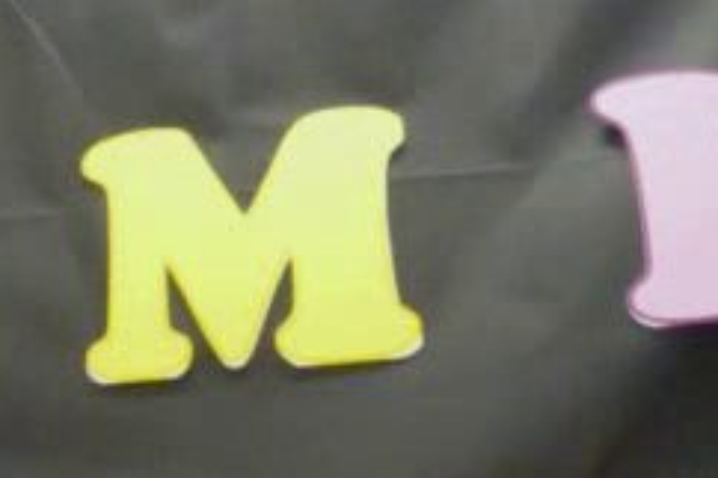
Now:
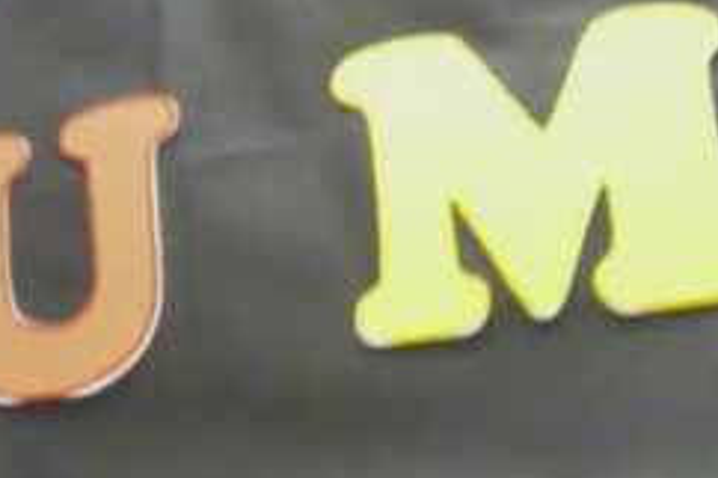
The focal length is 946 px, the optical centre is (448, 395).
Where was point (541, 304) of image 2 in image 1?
[232, 357]
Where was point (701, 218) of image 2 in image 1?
[365, 291]
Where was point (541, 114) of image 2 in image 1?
[244, 199]
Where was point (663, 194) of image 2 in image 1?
[336, 270]
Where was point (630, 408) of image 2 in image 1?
[300, 444]
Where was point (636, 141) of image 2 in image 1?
[319, 224]
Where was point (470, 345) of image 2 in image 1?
[175, 388]
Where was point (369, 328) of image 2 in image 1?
[96, 370]
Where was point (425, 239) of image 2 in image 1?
[144, 299]
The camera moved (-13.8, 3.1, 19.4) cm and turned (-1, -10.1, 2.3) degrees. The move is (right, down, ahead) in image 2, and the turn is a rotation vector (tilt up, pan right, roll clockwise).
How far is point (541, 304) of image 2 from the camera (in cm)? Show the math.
Match in image 1: (232, 357)
Lens distortion: too large to triangulate
Depth: about 78.8 cm
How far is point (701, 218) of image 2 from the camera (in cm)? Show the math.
Match in image 1: (365, 291)
Lens distortion: too large to triangulate
Depth: about 76.5 cm
